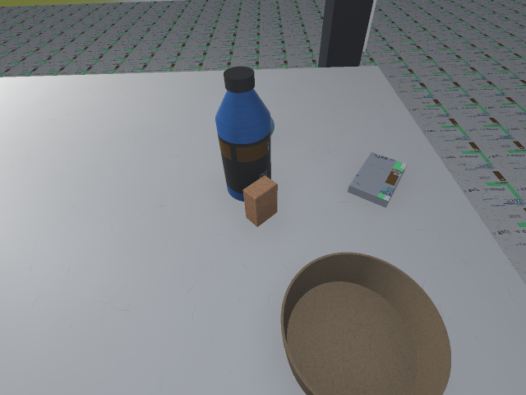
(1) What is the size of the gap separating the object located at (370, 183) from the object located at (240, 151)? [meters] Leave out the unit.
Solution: 0.101
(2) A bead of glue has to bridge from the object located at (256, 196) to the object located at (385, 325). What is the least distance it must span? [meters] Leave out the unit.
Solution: 0.091
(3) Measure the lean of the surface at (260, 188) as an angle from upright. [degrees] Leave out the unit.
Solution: 90
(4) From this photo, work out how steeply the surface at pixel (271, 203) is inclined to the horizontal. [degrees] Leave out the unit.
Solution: 90
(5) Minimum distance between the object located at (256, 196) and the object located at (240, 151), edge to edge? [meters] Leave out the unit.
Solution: 0.010
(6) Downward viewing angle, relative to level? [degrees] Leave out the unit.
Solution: 47
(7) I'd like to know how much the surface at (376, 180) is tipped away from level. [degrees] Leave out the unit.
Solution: 0
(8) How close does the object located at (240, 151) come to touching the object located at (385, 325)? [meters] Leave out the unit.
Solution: 0.130
